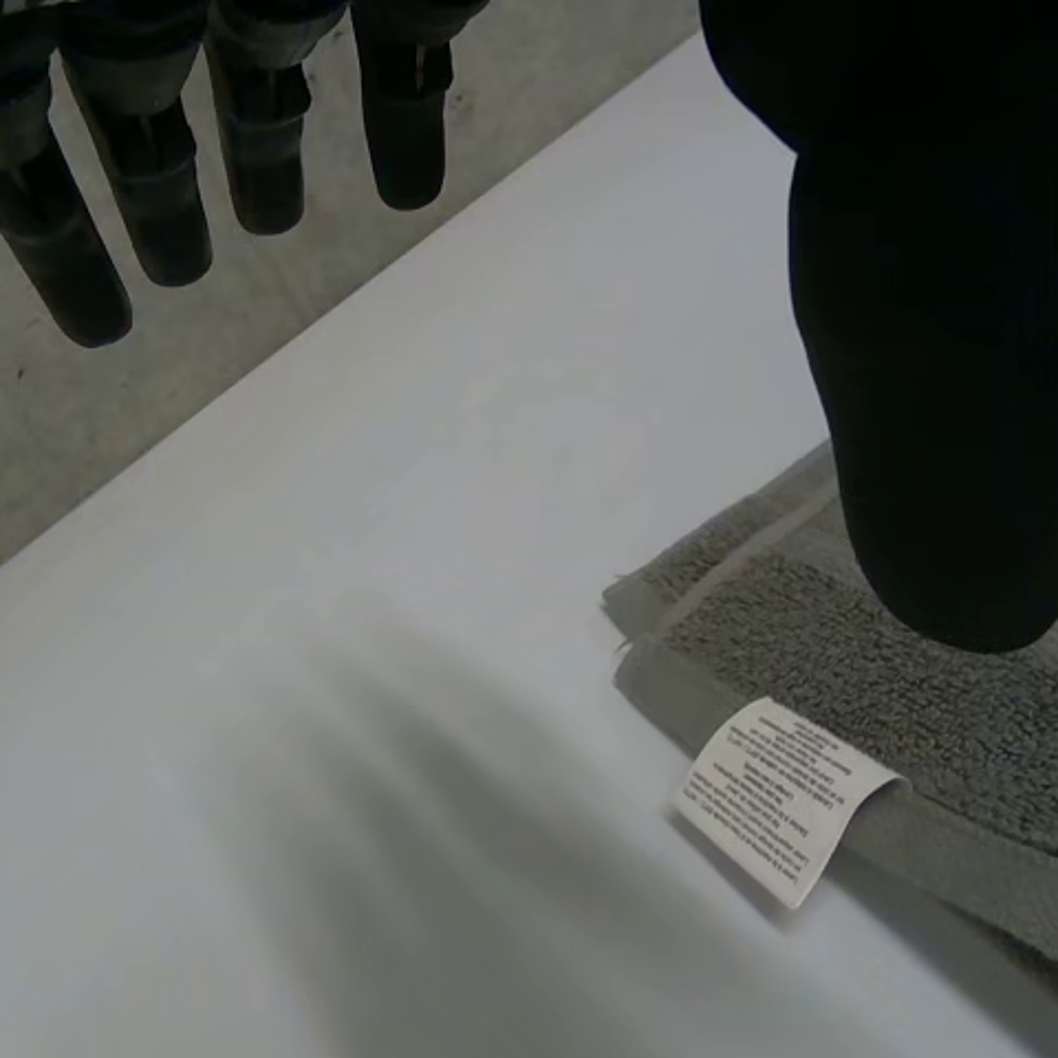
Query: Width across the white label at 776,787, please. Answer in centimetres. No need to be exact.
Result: roughly 4 cm
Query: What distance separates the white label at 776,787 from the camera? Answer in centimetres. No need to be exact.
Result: roughly 22 cm
